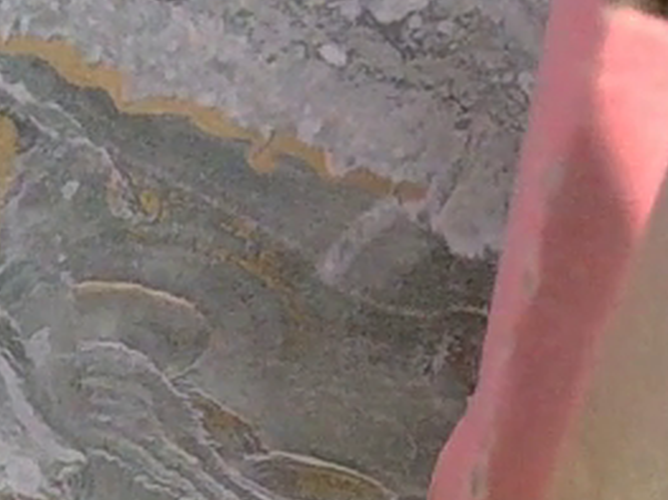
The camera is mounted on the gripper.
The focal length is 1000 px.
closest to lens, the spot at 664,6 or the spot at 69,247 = spot at 664,6
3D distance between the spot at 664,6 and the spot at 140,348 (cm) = 8.5
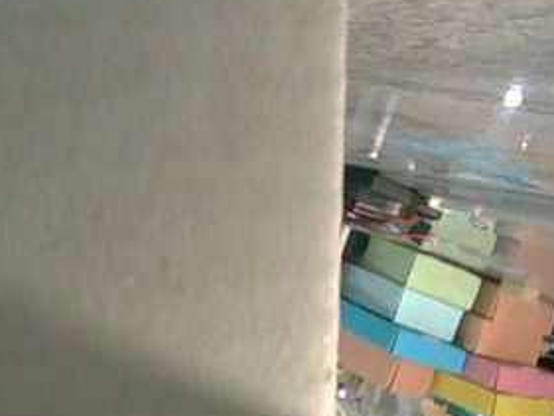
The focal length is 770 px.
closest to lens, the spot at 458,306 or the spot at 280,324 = spot at 280,324
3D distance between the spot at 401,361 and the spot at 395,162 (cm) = 54.9
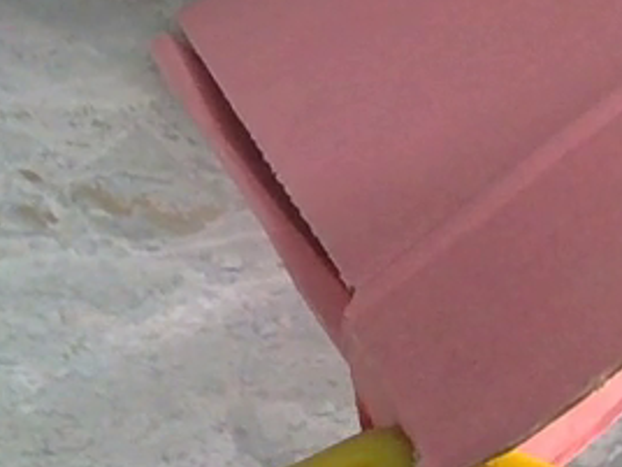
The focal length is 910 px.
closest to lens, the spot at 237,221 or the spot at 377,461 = spot at 377,461
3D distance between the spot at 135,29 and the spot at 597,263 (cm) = 14.8
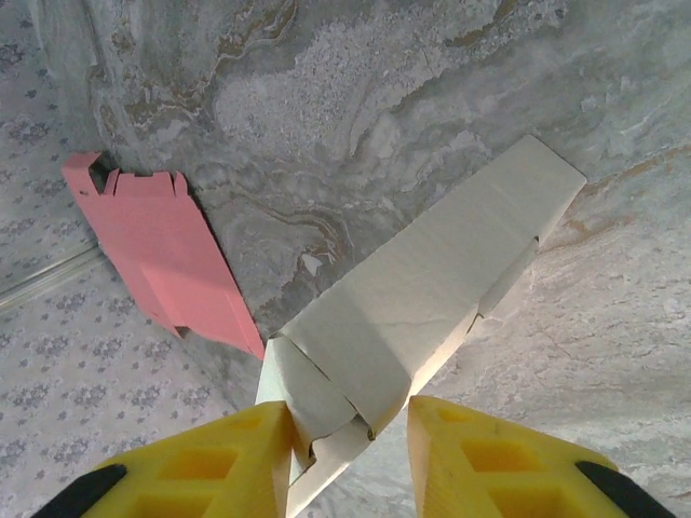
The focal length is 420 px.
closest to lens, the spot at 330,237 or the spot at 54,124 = spot at 330,237
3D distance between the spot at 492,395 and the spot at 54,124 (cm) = 65.2
